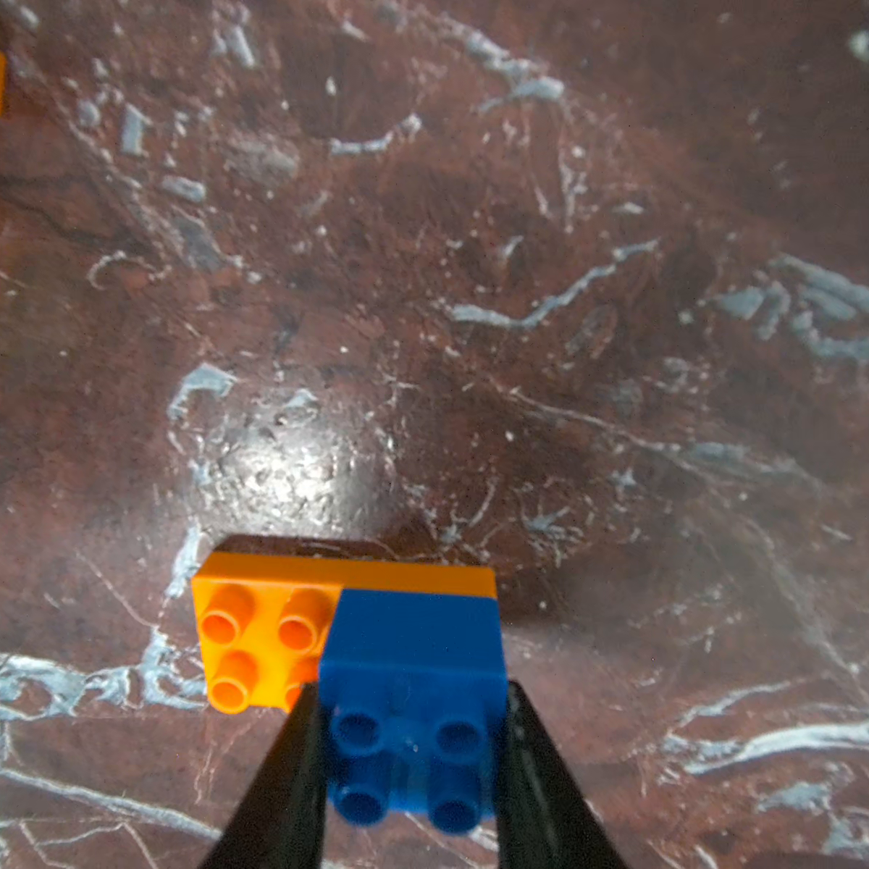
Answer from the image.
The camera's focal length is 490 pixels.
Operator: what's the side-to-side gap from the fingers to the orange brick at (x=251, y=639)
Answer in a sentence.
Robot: The left-right offset of the orange brick at (x=251, y=639) with respect to the end effector is 3 centimeters left.
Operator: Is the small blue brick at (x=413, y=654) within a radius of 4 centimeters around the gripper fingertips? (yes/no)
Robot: yes
